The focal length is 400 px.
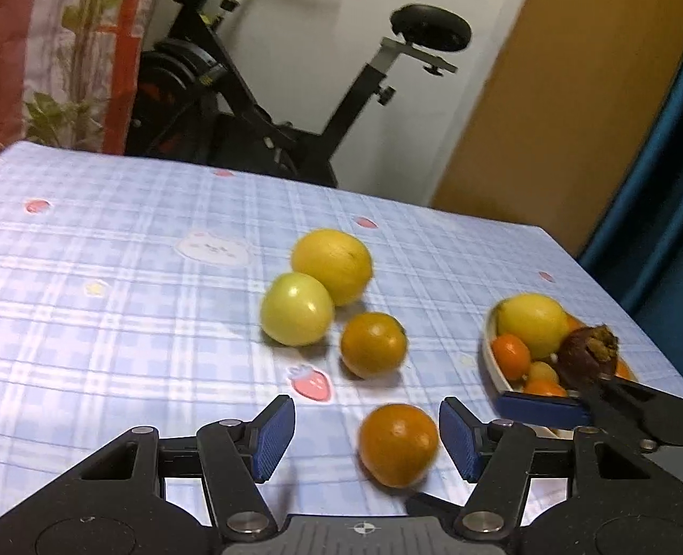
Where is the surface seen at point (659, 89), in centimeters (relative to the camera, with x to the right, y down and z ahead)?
(57.1, -36.5, 49.9)

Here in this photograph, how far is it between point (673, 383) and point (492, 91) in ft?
1.79

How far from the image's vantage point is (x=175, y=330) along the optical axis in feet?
0.78

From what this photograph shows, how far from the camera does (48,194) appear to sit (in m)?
0.31

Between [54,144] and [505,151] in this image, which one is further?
[54,144]

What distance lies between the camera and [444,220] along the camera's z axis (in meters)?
0.54

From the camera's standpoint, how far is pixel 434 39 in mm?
831

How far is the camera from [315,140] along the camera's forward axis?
1.06m

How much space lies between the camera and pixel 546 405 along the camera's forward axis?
18.9 centimetres

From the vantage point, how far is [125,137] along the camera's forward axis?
1.00 meters

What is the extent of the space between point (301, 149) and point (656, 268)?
3.035ft

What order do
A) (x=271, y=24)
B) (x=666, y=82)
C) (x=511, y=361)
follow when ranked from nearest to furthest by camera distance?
(x=511, y=361), (x=666, y=82), (x=271, y=24)

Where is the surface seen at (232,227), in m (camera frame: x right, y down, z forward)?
(-0.101, -0.047, 0.358)

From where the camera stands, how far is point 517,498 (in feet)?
0.20

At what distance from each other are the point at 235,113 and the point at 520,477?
1.15 meters

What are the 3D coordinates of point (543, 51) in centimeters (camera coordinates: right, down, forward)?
(33.6, -39.7, 54.1)

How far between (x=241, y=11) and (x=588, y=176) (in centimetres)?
120.3

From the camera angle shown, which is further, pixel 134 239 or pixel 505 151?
pixel 505 151

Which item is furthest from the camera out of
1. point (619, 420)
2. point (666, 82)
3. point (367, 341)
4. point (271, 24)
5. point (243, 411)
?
point (271, 24)

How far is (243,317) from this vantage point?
0.27 metres

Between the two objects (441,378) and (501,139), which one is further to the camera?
(501,139)

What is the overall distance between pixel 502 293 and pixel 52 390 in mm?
420

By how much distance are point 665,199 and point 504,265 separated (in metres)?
0.43
